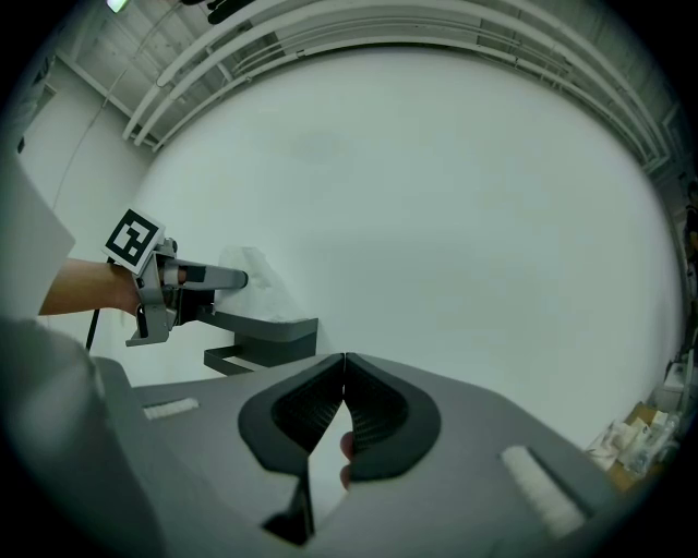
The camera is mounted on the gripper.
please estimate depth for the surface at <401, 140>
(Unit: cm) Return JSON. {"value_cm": 27.8}
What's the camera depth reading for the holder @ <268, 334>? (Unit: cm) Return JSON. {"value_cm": 18.3}
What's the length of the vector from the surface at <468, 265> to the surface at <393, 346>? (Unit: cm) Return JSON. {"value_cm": 18.4}
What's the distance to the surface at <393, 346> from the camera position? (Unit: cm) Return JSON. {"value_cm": 25.0}
